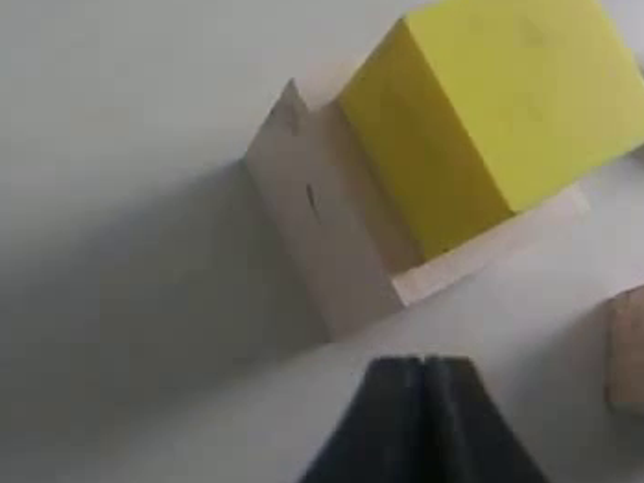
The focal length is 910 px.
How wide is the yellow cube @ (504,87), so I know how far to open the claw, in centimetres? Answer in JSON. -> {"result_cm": 8.2}
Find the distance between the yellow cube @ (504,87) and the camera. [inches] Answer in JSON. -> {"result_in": 9.4}
